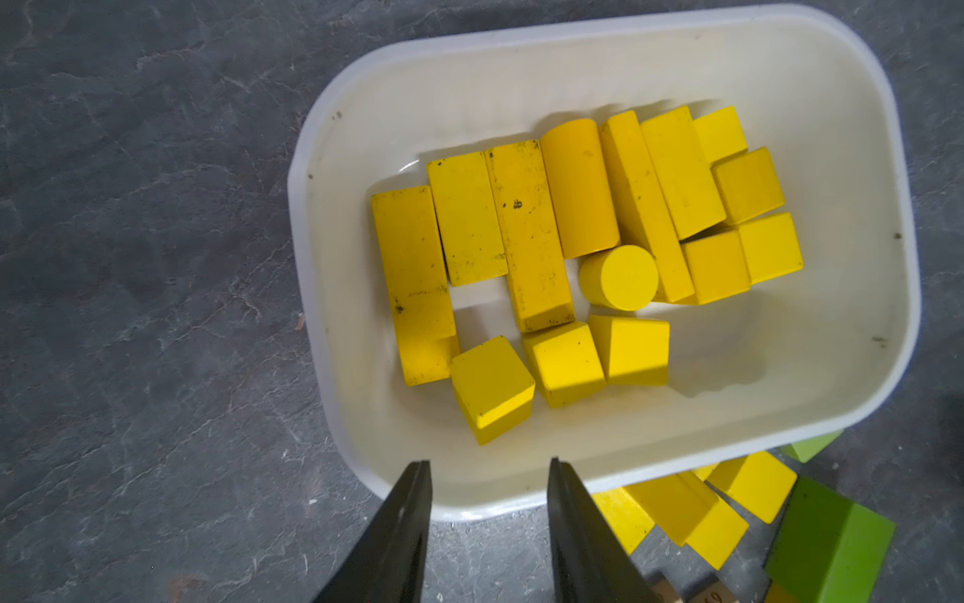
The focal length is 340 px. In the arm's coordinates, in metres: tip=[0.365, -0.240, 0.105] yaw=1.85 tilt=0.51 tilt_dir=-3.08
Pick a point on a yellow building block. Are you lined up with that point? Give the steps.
Yellow building block: at (473, 247)
Going straight down, the gripper lands at: (472, 420)
Error right in the picture ≈ 0.003 m
Error up in the picture ≈ 0.074 m
Picture right, in the arm's axes = (cos(yaw), sin(yaw)) = (cos(1.85), sin(1.85)) = (-0.276, 0.961)
Picture up, in the arm's axes = (-sin(yaw), cos(yaw)) = (-0.961, -0.276)
Move = error right × picture right + error up × picture up = 0.003 × (-0.276, 0.961) + 0.074 × (-0.961, -0.276) = (-0.072, -0.018) m
Goal = tip + move = (0.365, -0.240) + (-0.072, -0.018) = (0.293, -0.258) m
Distance to move = √((-0.072)² + (-0.018)²) = 0.074 m
Lined up (within 0.02 m)? 0.074 ≥ 0.02, so no
